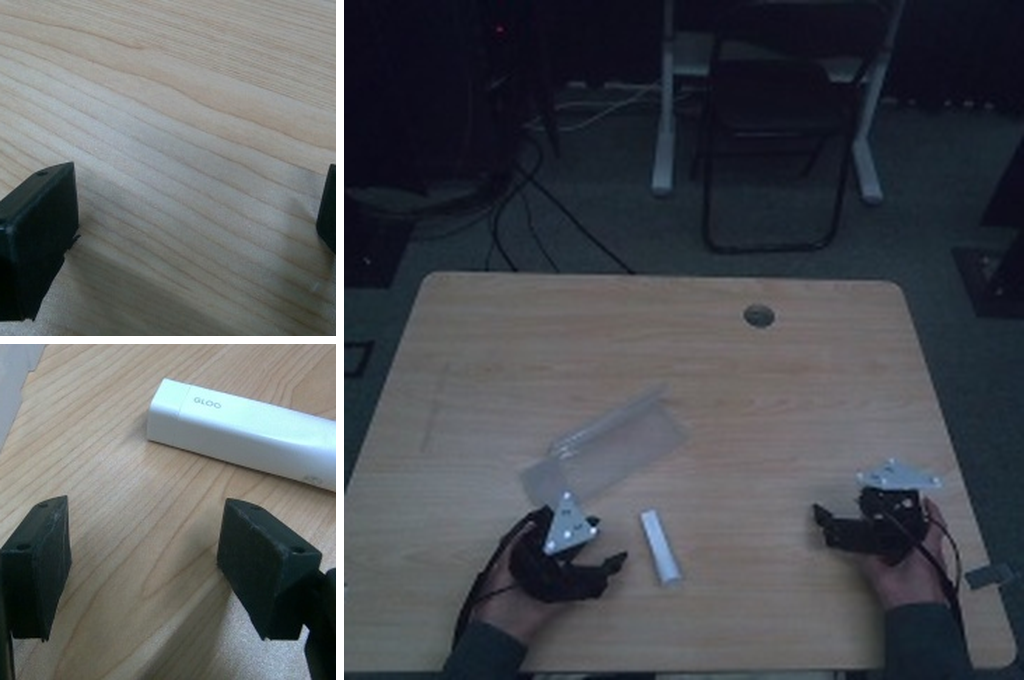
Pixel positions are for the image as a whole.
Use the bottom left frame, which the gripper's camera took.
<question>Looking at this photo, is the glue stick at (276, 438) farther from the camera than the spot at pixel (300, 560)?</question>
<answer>yes</answer>
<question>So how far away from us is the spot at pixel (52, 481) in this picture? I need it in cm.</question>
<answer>11.7 cm</answer>
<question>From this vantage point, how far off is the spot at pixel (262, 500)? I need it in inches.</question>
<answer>5.0 in</answer>
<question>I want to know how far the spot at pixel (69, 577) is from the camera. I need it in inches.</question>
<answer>4.0 in</answer>
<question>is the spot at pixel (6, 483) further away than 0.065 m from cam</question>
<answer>yes</answer>
